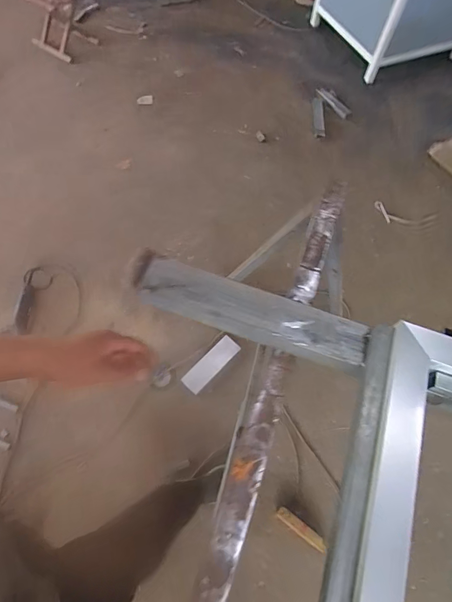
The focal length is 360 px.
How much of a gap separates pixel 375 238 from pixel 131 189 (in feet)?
4.524

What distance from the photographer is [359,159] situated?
2041 mm

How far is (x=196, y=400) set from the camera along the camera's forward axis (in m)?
1.368

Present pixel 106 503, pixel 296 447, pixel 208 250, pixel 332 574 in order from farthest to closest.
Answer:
pixel 208 250 > pixel 296 447 > pixel 106 503 > pixel 332 574

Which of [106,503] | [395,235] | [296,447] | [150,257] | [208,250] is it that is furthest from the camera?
[395,235]

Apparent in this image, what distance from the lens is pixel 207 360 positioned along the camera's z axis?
4.751 ft

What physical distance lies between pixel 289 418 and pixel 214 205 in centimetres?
114.7

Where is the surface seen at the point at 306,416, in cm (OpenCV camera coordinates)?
(31.3, 44.8, 140.4)

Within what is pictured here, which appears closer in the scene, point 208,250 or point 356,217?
point 208,250

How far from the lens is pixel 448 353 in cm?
57.6

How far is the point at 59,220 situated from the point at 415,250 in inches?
75.27

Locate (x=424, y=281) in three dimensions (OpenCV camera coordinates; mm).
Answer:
(1098, -107, 1999)

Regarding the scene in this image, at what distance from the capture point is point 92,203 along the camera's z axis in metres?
1.906

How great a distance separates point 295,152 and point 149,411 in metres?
1.675

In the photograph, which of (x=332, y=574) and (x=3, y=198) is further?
(x=3, y=198)

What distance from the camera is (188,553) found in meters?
1.239

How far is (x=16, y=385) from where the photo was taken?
4.408 ft

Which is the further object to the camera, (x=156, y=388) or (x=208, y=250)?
(x=208, y=250)

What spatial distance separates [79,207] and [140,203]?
32.2cm

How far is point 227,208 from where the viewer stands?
192.2 cm

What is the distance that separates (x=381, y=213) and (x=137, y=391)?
1.569m

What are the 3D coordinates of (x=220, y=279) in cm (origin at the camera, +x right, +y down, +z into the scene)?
(-1.0, -3.9, 65.6)

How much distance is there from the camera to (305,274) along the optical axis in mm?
762
